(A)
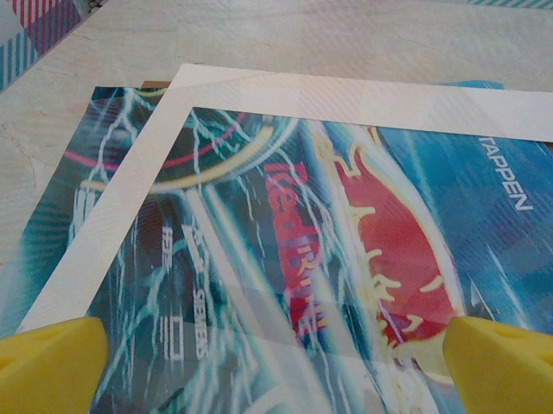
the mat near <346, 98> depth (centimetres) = 24.1
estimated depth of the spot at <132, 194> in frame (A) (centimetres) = 19.1
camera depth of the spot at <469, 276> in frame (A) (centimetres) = 15.8
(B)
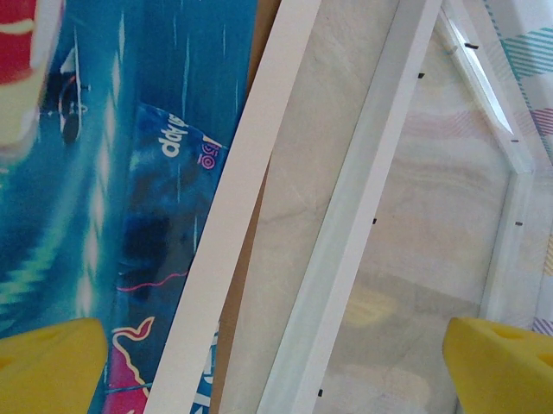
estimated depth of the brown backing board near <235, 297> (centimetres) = 18.6
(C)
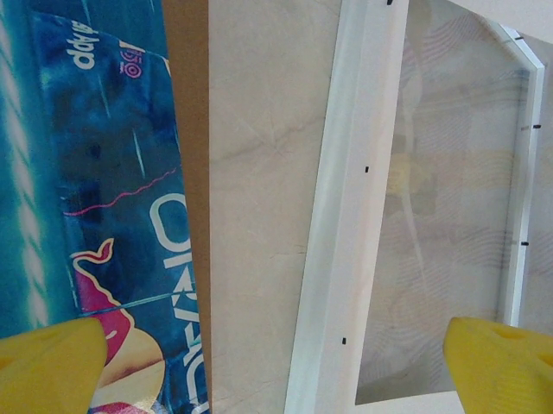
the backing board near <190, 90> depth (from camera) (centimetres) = 17.3
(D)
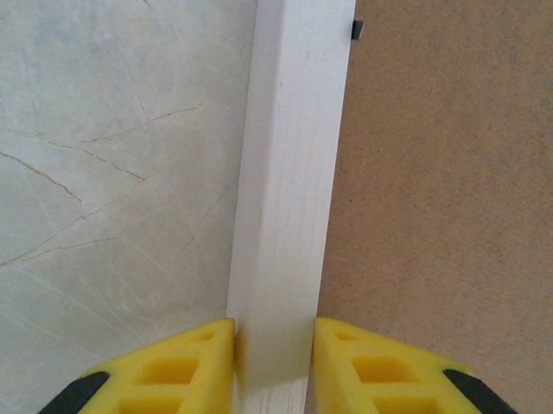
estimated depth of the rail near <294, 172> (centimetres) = 8.0
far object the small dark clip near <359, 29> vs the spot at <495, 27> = spot at <495, 27>
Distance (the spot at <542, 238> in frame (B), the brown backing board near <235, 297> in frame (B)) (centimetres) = 67.2
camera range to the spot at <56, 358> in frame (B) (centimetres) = 7.4
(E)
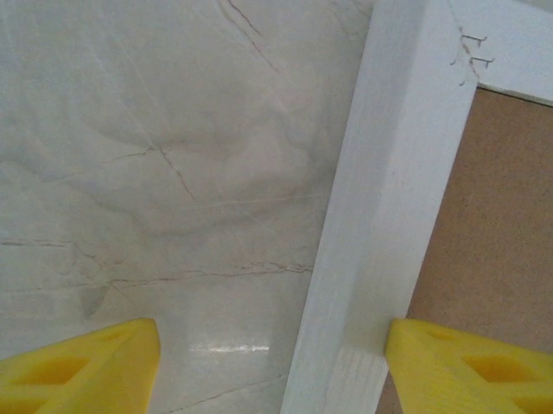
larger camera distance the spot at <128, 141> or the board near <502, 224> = board near <502, 224>
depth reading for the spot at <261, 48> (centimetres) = 8.7
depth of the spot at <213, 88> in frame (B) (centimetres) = 16.6
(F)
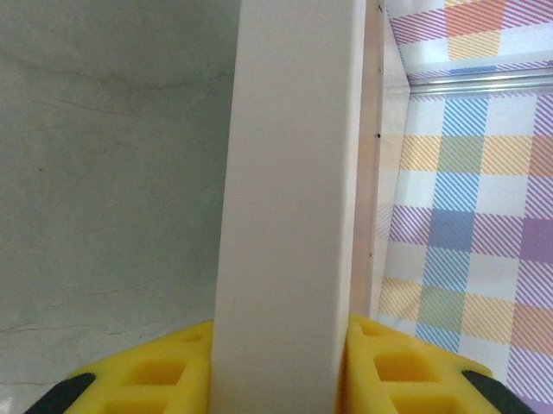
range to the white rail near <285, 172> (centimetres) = 7.1
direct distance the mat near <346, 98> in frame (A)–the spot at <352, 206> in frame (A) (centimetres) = 9.6
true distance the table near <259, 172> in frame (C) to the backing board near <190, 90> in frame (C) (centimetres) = 6.0
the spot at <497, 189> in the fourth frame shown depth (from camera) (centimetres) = 13.0
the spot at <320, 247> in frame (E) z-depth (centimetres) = 10.5
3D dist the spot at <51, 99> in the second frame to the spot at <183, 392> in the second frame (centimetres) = 14.5
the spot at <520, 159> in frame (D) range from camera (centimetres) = 13.2
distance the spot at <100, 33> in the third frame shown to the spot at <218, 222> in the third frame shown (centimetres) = 10.4
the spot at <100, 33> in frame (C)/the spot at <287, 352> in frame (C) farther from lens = spot at <287, 352> in frame (C)
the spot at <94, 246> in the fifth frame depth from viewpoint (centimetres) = 9.1
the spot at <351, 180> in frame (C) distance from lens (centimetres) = 21.6
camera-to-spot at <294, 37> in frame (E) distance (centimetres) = 8.8
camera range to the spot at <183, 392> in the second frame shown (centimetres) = 16.8
